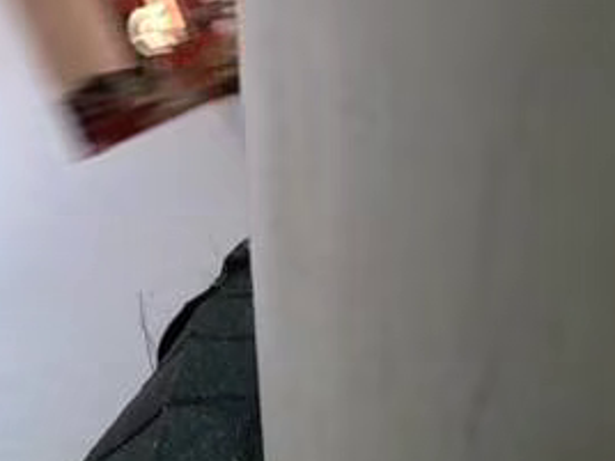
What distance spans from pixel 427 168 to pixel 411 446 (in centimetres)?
1.7

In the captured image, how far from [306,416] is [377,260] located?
11mm

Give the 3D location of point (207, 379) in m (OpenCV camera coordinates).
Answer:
(-0.007, 0.011, 0.071)

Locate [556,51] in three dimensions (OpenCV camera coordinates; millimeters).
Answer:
(16, -11, 56)

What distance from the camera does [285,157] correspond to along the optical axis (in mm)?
57

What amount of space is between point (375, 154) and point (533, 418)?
1.8 cm

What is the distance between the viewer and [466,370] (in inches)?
2.11

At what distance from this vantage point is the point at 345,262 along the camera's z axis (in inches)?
2.17

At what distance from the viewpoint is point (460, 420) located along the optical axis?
5.4cm

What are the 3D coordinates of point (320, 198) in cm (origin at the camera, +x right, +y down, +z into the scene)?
(0.1, -0.2, 5.6)

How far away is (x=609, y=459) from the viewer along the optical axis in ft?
0.18

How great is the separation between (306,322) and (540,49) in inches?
0.88

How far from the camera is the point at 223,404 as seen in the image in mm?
68

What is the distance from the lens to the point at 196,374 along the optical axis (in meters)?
0.07

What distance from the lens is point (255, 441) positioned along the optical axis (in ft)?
0.21

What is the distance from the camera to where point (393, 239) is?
0.05 m
